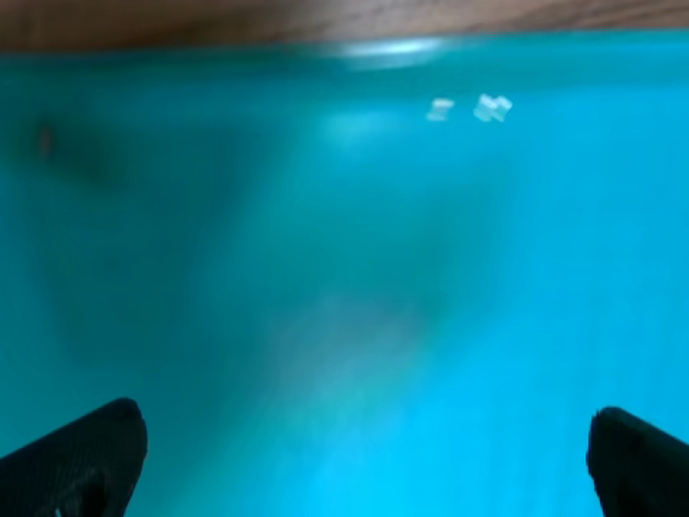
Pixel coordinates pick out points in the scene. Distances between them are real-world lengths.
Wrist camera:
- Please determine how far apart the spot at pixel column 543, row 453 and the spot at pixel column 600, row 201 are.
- 11.4 cm
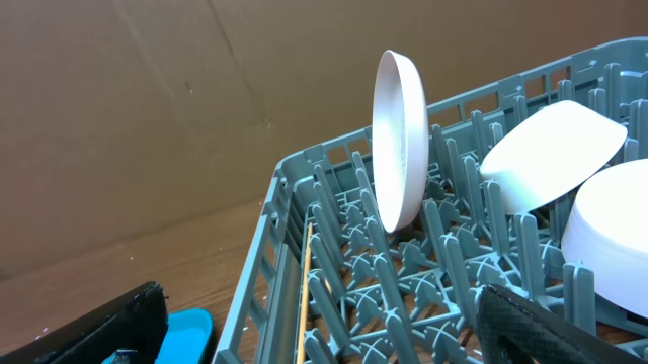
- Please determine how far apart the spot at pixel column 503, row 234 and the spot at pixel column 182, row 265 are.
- 46.9 cm
